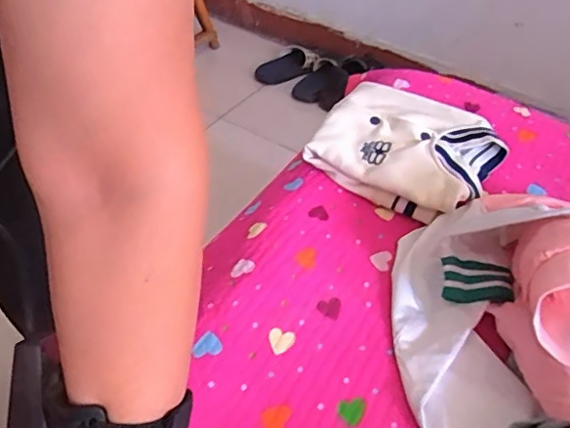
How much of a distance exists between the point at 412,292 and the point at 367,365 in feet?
0.404

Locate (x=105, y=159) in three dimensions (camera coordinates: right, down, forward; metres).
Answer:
(-0.080, -0.024, 0.243)

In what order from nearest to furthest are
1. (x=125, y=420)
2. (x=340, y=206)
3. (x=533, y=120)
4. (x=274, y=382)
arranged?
(x=125, y=420) < (x=274, y=382) < (x=340, y=206) < (x=533, y=120)

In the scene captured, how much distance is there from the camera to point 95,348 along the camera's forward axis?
10.65 inches

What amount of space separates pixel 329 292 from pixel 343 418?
0.157 m

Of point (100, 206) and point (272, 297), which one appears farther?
point (272, 297)

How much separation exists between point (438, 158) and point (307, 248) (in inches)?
9.92

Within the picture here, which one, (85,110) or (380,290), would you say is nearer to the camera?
(85,110)

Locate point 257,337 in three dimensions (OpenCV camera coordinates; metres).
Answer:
(-0.032, 0.140, 0.621)

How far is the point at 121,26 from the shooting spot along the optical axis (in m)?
0.214

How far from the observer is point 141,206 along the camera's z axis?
25.5 centimetres

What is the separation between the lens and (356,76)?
1.217 m

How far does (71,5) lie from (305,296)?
20.17 inches

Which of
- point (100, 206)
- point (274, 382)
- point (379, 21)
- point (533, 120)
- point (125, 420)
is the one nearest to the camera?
point (100, 206)

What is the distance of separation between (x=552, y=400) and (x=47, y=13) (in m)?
0.567

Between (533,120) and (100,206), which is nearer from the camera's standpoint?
(100,206)

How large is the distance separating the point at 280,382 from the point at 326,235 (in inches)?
9.27

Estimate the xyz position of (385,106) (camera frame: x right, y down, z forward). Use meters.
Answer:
(0.163, -0.175, 0.888)

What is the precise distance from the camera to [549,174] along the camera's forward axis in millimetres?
937

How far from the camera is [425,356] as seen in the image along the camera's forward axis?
0.616 m

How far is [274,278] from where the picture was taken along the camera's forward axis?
68.0 cm

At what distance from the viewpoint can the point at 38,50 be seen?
218 mm

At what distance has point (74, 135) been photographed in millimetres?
238
